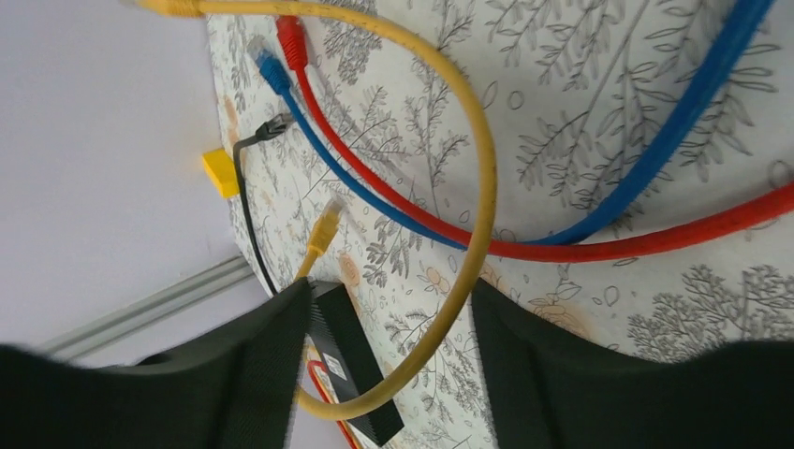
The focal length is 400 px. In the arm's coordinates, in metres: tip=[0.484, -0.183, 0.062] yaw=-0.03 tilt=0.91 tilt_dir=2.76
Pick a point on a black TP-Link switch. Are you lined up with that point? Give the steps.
Black TP-Link switch: pixel (337, 336)
Going straight down, the gripper lands at: (465, 240)
Error right in the picture ≈ -0.110 m
Error up in the picture ≈ -0.153 m
Picture right, in the arm's axes = (cos(yaw), sin(yaw)) = (cos(-0.03), sin(-0.03)) = (1.000, -0.030)
Picture up, in the arm's axes = (-sin(yaw), cos(yaw)) = (0.030, 1.000)
Move = error right * picture right + error up * picture up = -0.110 * (1.000, -0.030) + (-0.153) * (0.030, 1.000) = (-0.115, -0.150) m
Goal = tip + move = (0.484, -0.183) + (-0.115, -0.150) = (0.369, -0.333) m
Length of the move = sqrt((-0.115)^2 + (-0.150)^2) = 0.189 m
Lined up (within 0.02 m)? 0.189 >= 0.02, so no
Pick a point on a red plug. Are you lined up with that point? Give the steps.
Red plug: pixel (290, 33)
Going straight down, the gripper lands at: (465, 240)
Error right in the picture ≈ -0.132 m
Error up in the picture ≈ 0.065 m
Picture right, in the arm's axes = (cos(yaw), sin(yaw)) = (cos(-0.03), sin(-0.03)) = (1.000, -0.030)
Picture up, in the arm's axes = (-sin(yaw), cos(yaw)) = (0.030, 1.000)
Move = error right * picture right + error up * picture up = -0.132 * (1.000, -0.030) + 0.065 * (0.030, 1.000) = (-0.130, 0.069) m
Goal = tip + move = (0.484, -0.183) + (-0.130, 0.069) = (0.354, -0.114) m
Length of the move = sqrt((-0.130)^2 + 0.069^2) = 0.147 m
Lined up (within 0.02 m)? 0.147 >= 0.02, so no
